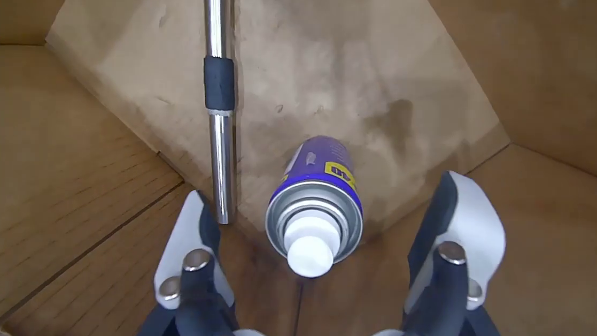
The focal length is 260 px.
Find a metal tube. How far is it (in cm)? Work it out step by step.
Position in the image: (218, 47)
Edges: (205, 55), (233, 55)
Apparent size = 233 - 205 = 28 px
Actual size ≈ 1.7 cm
Depth = focal length × actual size / apparent size = 260 × 1.7 / 28 = 15.8 cm
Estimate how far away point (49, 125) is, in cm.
15.4
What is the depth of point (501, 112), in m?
0.175
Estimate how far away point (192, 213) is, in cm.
10.2
